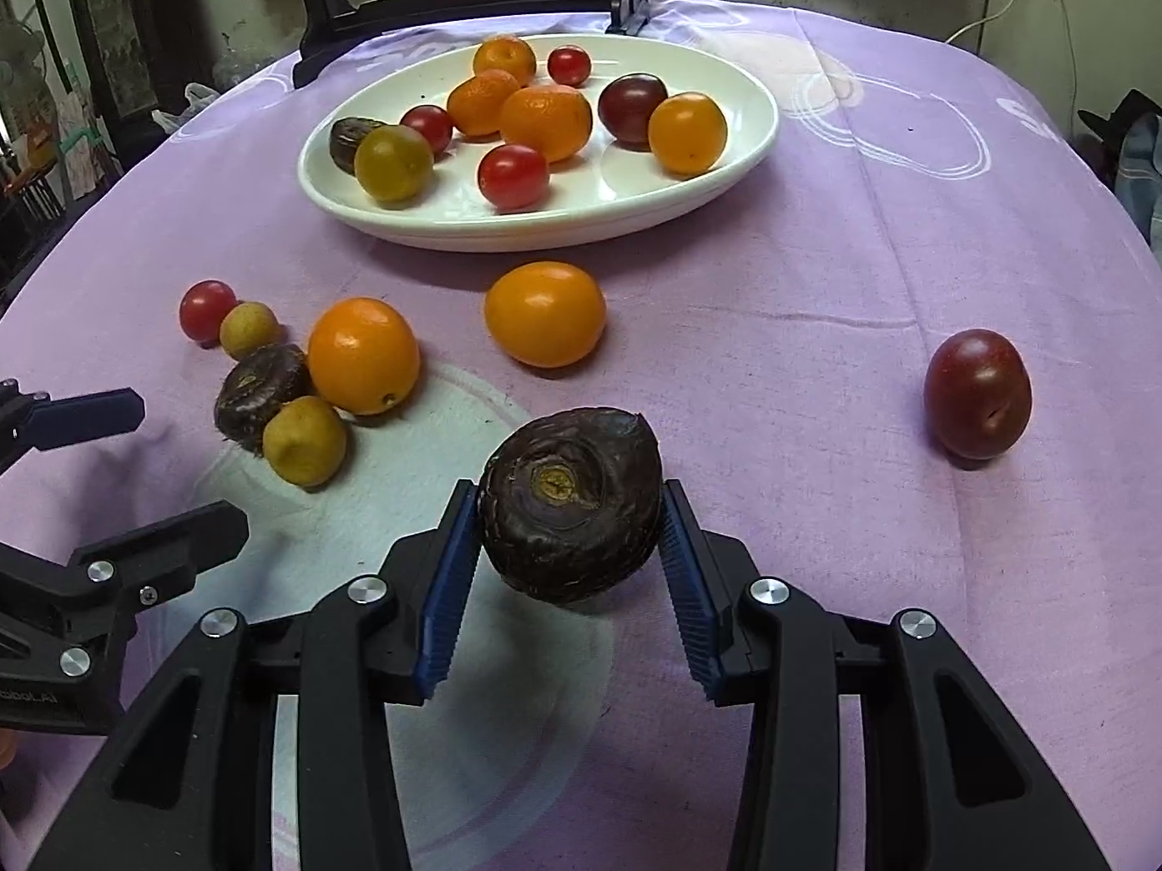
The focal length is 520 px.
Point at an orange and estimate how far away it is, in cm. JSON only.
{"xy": [547, 309], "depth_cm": 15.6}
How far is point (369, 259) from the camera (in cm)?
22.0
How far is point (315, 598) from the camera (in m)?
0.127
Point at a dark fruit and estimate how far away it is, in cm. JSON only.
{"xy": [569, 490], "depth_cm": 10.8}
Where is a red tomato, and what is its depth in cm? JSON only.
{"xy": [514, 173], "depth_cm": 20.1}
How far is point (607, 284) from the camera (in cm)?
19.6
